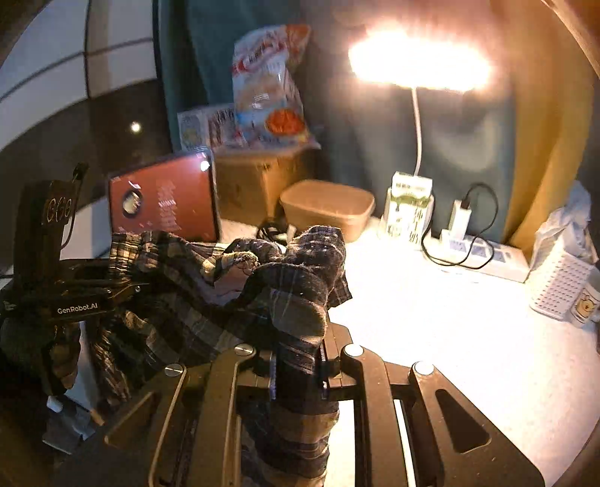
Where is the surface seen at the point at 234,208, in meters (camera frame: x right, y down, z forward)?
(-0.126, -0.073, 0.449)

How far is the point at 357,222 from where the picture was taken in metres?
0.365

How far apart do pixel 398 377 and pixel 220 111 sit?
1.754 ft

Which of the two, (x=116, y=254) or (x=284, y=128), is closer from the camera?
(x=116, y=254)

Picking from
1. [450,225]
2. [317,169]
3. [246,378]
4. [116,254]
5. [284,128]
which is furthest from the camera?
[317,169]

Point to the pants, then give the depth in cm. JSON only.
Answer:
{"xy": [296, 288], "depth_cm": 8.8}

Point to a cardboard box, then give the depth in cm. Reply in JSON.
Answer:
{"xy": [259, 187], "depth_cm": 39.4}

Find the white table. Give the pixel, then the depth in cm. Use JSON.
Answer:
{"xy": [468, 337], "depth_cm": 21.4}

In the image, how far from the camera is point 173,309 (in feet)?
0.451

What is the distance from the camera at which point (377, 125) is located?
1.127 feet

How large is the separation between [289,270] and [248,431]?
8.0 cm

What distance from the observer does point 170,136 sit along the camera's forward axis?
483 mm

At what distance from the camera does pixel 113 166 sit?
15.26 inches

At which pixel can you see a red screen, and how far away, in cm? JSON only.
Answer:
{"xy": [164, 202], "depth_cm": 36.7}

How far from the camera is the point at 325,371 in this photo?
7.1 cm

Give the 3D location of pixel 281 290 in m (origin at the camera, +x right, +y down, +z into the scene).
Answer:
(-0.006, 0.018, 0.091)

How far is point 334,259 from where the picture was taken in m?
0.096

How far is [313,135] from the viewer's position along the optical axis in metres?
0.436

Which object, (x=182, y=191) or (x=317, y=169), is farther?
(x=317, y=169)

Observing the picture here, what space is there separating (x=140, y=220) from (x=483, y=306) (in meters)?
0.599

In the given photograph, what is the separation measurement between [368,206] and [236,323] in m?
0.329
